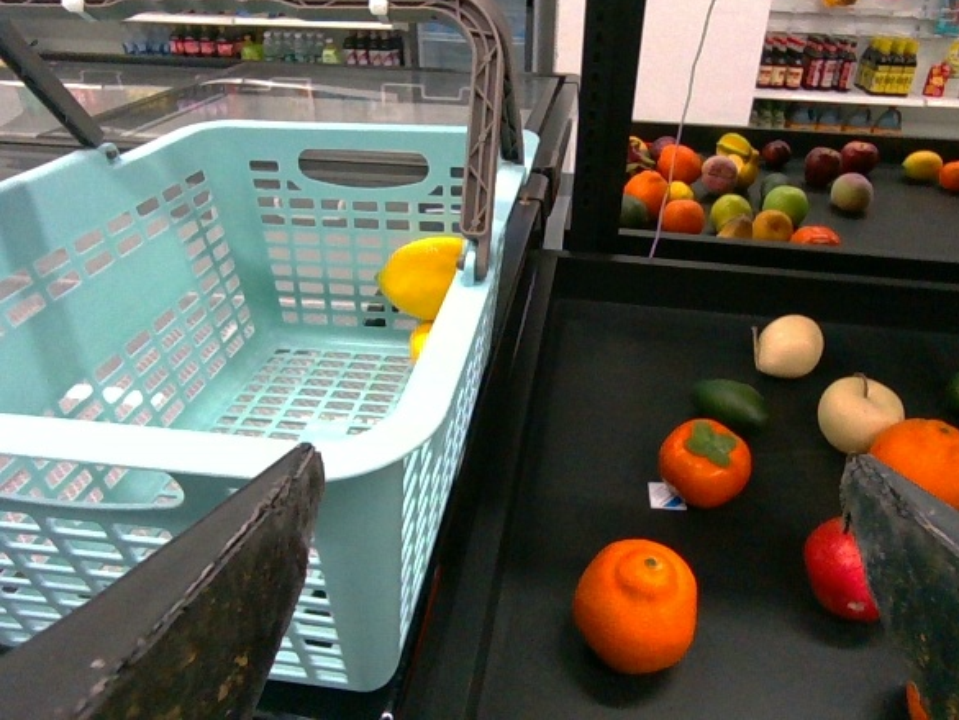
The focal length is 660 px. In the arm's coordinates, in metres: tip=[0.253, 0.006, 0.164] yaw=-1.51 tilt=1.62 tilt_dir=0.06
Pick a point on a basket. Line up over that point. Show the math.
Basket: at (248, 446)
Going straight down, the gripper lands: below the image
Gap right in the image ≈ -0.084 m
Gap up in the image ≈ 0.068 m
Image right, in the arm's axes = (cos(yaw), sin(yaw)) = (cos(-1.51), sin(-1.51)) = (0.061, -0.998)
Image up, in the arm's axes = (-sin(yaw), cos(yaw)) = (0.998, 0.061)
Move = gap right × image right + gap up × image up = -0.084 × (0.061, -0.998) + 0.068 × (0.998, 0.061) = (0.063, 0.088) m
Goal = tip + move = (0.253, 0.006) + (0.063, 0.088) = (0.316, 0.094) m
Length of the move = √(0.063² + 0.088²) = 0.108 m
Lined up before moving (within 0.02 m)? 0.108 ≥ 0.02, so no
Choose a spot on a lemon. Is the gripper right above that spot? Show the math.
Lemon: at (423, 276)
Going straight down, the gripper lands: below the image
Gap right in the image ≈ -0.077 m
Gap up in the image ≈ 0.364 m
Image right, in the arm's axes = (cos(yaw), sin(yaw)) = (cos(-1.51), sin(-1.51)) = (0.061, -0.998)
Image up, in the arm's axes = (-sin(yaw), cos(yaw)) = (0.998, 0.061)
Move = gap right × image right + gap up × image up = -0.077 × (0.061, -0.998) + 0.364 × (0.998, 0.061) = (0.359, 0.099) m
Goal = tip + move = (0.253, 0.006) + (0.359, 0.099) = (0.612, 0.105) m
Length of the move = √(0.359² + 0.099²) = 0.372 m
Lined up (within 0.02 m)? 0.372 ≥ 0.02, so no
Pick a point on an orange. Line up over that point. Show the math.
Orange: at (635, 602)
Going straight down, the gripper lands: below the image
Gap right in the image ≈ 0.077 m
Gap up in the image ≈ 0.231 m
Image right, in the arm's axes = (cos(yaw), sin(yaw)) = (cos(-1.51), sin(-1.51)) = (0.061, -0.998)
Image up, in the arm's axes = (-sin(yaw), cos(yaw)) = (0.998, 0.061)
Move = gap right × image right + gap up × image up = 0.077 × (0.061, -0.998) + 0.231 × (0.998, 0.061) = (0.235, -0.063) m
Goal = tip + move = (0.253, 0.006) + (0.235, -0.063) = (0.488, -0.057) m
Length of the move = √(0.235² + (-0.063)²) = 0.243 m
Lined up before moving (within 0.02 m)? 0.243 ≥ 0.02, so no
